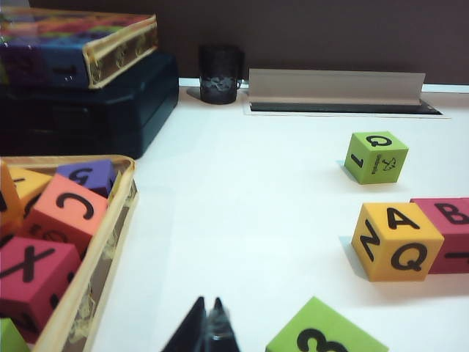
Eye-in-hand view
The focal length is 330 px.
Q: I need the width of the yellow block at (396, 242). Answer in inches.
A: 3.0 inches
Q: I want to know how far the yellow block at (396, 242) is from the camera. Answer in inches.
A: 10.6 inches
